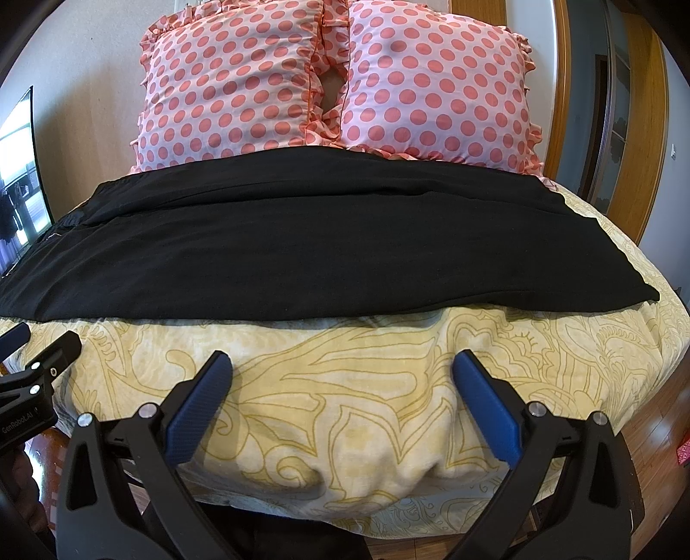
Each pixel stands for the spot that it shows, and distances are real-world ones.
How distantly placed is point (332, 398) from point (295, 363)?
2.5cm

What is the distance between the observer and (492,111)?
34.3 centimetres

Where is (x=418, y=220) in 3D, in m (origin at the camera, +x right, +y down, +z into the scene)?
(0.061, -0.051, 0.210)

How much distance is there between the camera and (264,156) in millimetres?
353

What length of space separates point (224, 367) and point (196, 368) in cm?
2.2

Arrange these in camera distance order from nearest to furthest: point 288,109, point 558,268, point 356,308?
point 356,308 → point 558,268 → point 288,109

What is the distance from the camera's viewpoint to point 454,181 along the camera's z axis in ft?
0.953

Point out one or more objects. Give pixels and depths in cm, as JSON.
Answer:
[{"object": "pants", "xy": [324, 241], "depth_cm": 18.6}]

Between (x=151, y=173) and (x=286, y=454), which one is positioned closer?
(x=286, y=454)

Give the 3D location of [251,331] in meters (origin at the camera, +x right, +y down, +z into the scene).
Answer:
(-0.048, 0.025, 0.129)

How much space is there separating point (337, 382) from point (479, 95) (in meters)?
0.499

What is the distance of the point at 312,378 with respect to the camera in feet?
0.358

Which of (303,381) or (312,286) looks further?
(312,286)

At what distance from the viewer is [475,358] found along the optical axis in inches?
3.81

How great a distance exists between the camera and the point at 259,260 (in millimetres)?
170

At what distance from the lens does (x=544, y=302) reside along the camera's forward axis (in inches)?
5.25

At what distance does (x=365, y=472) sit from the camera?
7.6 centimetres

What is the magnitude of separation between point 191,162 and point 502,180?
0.560 metres
